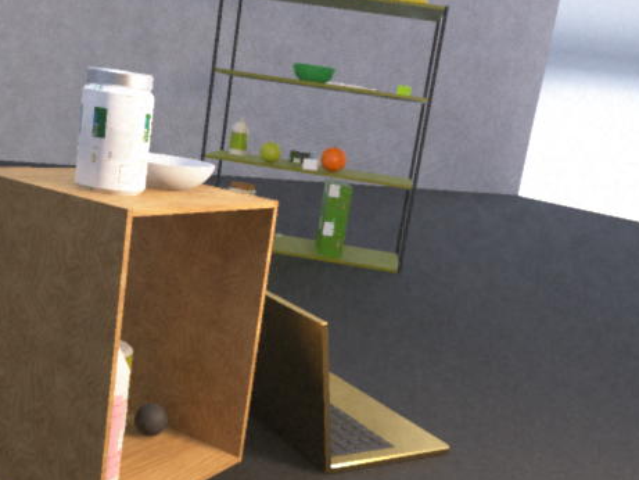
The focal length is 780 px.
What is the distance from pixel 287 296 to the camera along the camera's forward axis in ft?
5.77

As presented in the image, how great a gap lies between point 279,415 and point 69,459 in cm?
32.6

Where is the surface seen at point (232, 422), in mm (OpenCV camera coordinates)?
(-104, 217, 913)

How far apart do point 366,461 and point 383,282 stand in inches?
44.71

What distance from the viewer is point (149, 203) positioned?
2.343 feet

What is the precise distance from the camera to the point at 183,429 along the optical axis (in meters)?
0.95

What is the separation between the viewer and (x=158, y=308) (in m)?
0.96

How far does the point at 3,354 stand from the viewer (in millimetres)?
757

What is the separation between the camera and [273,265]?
6.772 ft

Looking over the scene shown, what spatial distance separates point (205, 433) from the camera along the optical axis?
93.4 cm

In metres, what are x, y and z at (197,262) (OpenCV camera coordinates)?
(-0.145, 0.027, 0.922)

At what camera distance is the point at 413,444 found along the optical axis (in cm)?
102.1

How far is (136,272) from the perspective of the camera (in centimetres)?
97.1

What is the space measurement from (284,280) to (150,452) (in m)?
1.03

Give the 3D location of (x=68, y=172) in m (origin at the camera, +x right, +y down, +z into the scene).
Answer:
(-0.274, -0.073, 0.842)
